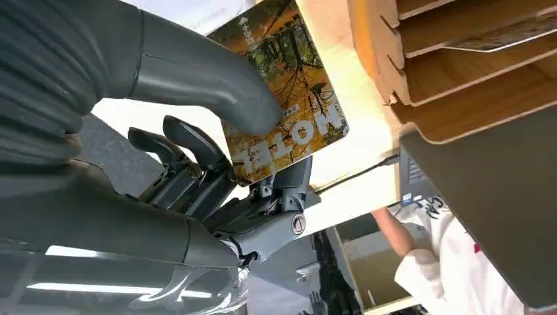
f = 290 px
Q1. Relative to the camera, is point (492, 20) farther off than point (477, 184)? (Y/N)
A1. N

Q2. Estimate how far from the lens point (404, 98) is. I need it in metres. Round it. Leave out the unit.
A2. 0.19

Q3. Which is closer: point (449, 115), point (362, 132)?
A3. point (449, 115)

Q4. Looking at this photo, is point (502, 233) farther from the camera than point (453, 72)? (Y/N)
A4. Y

